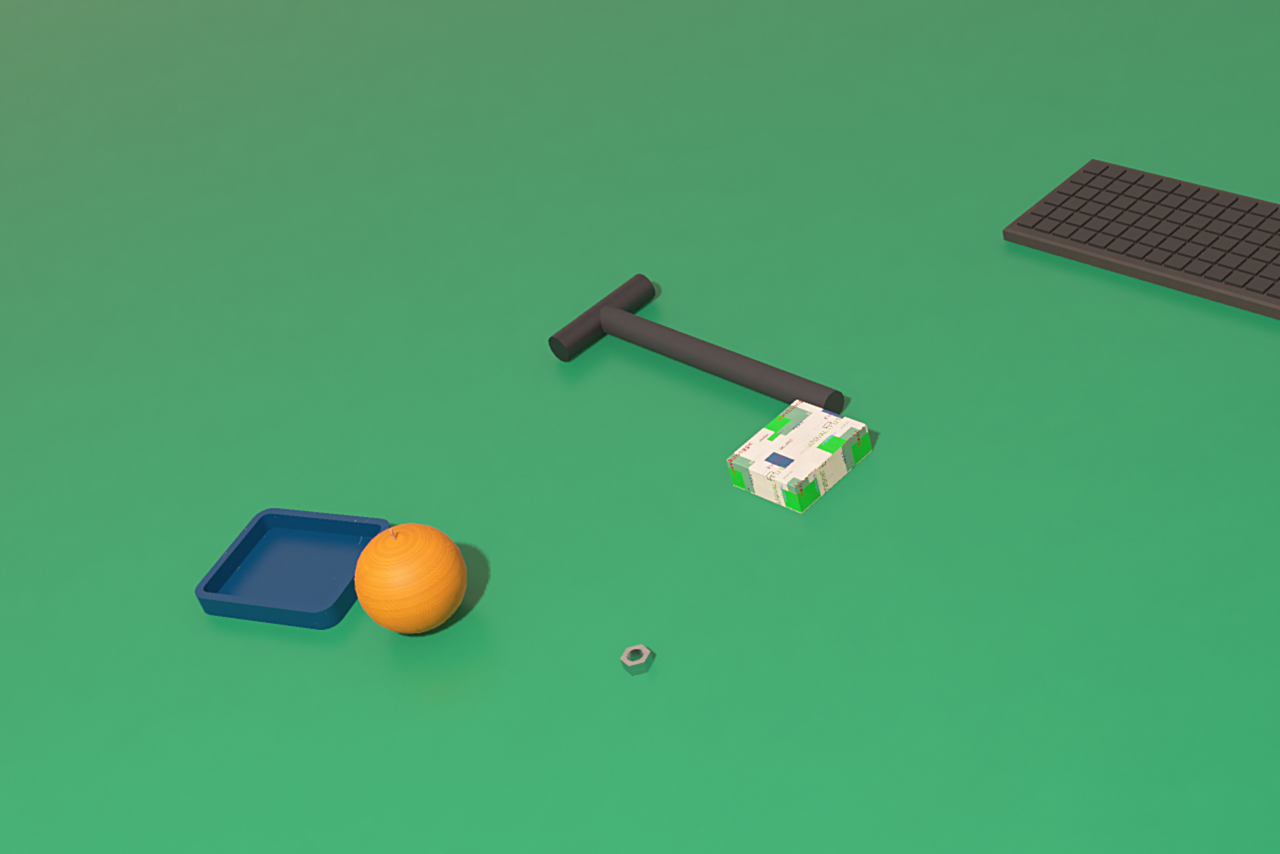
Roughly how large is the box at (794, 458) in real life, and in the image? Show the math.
Actual size: about 9.3 cm
Endpoints: (755, 494), (842, 416)
Size in pixels = sqrt((842 - 755)^2 + (494 - 416)^2) = 117 px
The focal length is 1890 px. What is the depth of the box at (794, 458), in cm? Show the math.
Distance = focal length * actual size / size in pixels = 1890 * 9.3 / 117 = 150.2 cm
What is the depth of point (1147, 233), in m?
1.600
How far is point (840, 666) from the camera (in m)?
1.298
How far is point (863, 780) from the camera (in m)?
1.211
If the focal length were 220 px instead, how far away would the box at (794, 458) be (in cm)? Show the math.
Distance = focal length * actual size / size in pixels = 220 * 9.3 / 117 = 17.5 cm
